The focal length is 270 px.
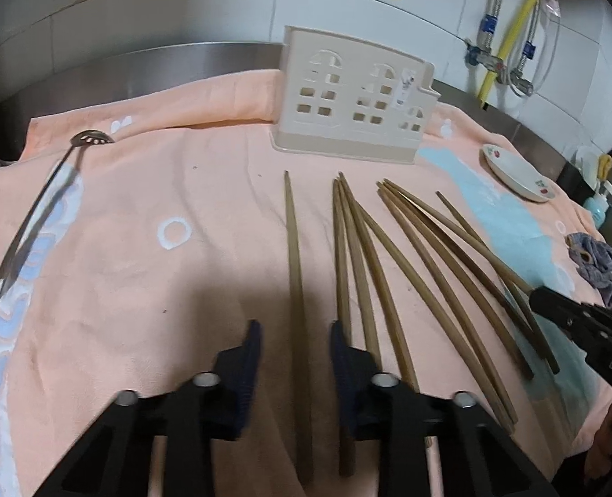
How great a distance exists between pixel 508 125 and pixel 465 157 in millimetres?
252

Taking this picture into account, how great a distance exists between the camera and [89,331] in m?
0.111

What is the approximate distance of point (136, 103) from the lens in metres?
0.270

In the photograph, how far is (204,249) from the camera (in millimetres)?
168

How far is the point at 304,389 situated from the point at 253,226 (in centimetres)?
11.8

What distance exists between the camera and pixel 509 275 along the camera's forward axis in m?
0.202

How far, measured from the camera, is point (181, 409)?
0.189 feet

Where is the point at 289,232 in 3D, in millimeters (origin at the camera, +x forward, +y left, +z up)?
(195, 11, 11)

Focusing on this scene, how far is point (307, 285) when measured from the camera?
16.6 cm

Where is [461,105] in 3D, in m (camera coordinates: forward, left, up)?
(0.422, -0.314, 0.290)

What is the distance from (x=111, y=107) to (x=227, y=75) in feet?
0.548

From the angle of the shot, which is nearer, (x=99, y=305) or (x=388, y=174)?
(x=99, y=305)

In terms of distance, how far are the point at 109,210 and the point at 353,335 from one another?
0.684 feet

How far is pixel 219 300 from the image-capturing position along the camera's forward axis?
0.146m

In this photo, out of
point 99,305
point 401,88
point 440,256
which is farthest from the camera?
point 401,88

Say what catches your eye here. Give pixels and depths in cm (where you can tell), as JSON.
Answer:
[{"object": "beige house-shaped utensil holder", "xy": [355, 104], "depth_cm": 25.8}, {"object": "peach towel", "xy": [161, 174], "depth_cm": 22.0}, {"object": "slotted metal spoon", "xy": [13, 246]}]

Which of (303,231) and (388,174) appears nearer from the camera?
(303,231)

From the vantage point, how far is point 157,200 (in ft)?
0.638
